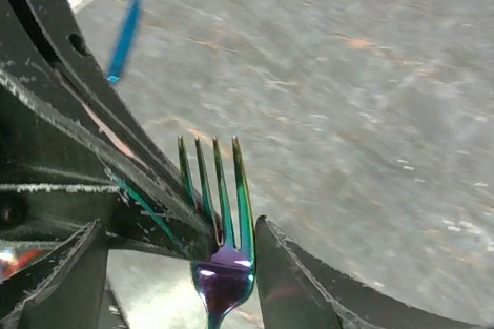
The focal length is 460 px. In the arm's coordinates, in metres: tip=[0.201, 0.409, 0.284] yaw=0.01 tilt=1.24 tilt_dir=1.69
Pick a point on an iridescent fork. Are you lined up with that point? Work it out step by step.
Iridescent fork: at (222, 274)
Spot straight below the gripper: (180, 230)
Gap right in the picture: about 0.011 m
Gap up in the picture: about -0.013 m
Picture right, in the arm's axes = (cos(yaw), sin(yaw)) = (cos(0.01), sin(0.01)) = (1.000, 0.010)
Picture up, in the arm's axes = (-sin(yaw), cos(yaw)) = (-0.010, 1.000)
Move = gap right * picture right + gap up * picture up = 0.011 * (1.000, 0.010) + (-0.013) * (-0.010, 1.000) = (0.011, -0.013) m
Target = tip + move = (0.201, 0.409) + (0.011, -0.013) = (0.212, 0.396) m
Distance to move = sqrt(0.011^2 + (-0.013)^2) = 0.017 m
Lined up (within 0.02 m)? 0.017 < 0.02, so yes
